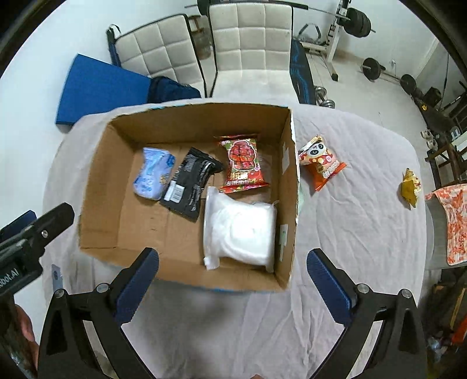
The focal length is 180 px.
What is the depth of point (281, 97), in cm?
73.3
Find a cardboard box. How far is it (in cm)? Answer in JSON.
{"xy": [99, 187], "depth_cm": 27.2}
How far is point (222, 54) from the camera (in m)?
0.701
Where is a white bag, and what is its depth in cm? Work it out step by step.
Pixel: (241, 230)
Edge pixels: (203, 227), (275, 232)
Size in pixels = sqrt((275 - 203)^2 + (232 - 227)^2) = 72 px
Real size ≈ 10.6 cm
Distance = focal length * real size / size in pixels = 180 * 10.6 / 72 = 26.5 cm
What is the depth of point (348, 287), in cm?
6.5
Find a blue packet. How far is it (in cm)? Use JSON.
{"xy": [153, 175], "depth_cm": 30.3}
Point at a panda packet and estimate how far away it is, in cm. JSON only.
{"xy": [321, 165], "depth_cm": 28.0}
